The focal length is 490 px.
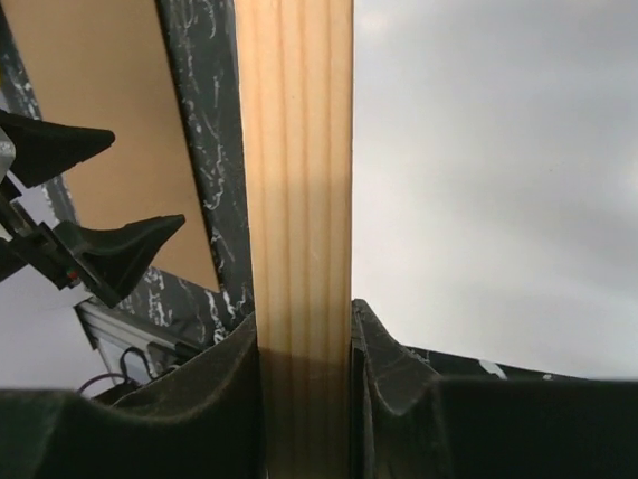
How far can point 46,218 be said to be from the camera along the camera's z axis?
2.688 feet

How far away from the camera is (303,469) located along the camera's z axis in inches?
4.23

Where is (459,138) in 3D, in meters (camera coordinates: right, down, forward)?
(0.089, -0.063, 0.303)

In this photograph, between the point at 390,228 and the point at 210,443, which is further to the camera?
the point at 390,228

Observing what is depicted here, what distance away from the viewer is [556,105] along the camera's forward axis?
0.851 feet

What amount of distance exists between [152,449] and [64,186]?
30.09 inches

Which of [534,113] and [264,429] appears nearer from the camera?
[264,429]

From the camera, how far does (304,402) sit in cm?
10.2

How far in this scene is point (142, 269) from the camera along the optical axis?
35.8cm

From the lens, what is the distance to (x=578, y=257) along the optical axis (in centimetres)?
28.4

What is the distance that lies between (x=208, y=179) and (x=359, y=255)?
0.18m

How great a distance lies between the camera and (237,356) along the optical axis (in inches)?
3.70

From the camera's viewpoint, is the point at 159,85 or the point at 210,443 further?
the point at 159,85

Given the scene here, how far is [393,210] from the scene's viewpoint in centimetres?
35.7

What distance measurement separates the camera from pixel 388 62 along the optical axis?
0.31 m

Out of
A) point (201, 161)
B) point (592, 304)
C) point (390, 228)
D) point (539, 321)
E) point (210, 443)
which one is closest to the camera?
point (210, 443)

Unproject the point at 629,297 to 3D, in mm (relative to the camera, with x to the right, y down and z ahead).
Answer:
(181, 34, 273)

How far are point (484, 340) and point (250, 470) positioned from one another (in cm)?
29.2

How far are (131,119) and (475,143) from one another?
380mm

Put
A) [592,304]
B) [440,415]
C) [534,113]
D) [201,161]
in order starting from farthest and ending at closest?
[201,161], [592,304], [534,113], [440,415]

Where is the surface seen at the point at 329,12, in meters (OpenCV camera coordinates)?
(0.002, -0.036, 0.078)

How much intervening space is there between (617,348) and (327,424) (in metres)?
0.26

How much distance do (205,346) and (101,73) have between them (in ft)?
1.15
